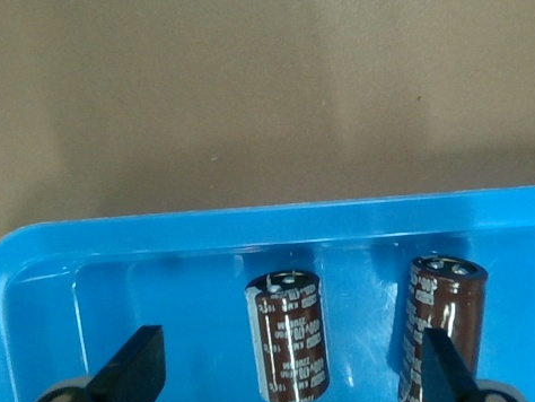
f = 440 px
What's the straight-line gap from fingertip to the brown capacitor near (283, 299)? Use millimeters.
20
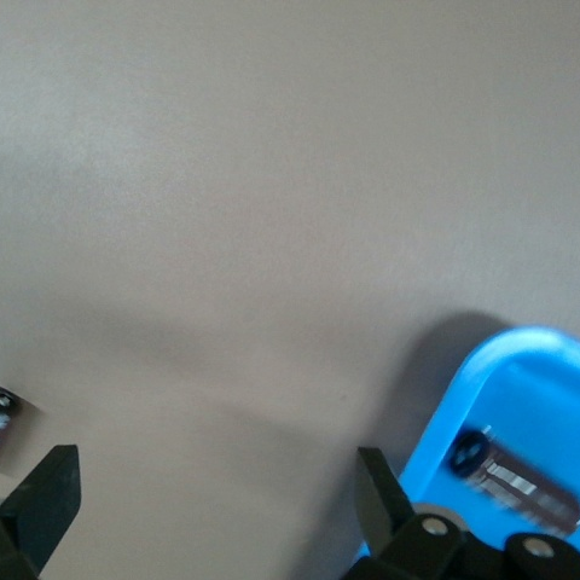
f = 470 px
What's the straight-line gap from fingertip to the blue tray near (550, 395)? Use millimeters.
204
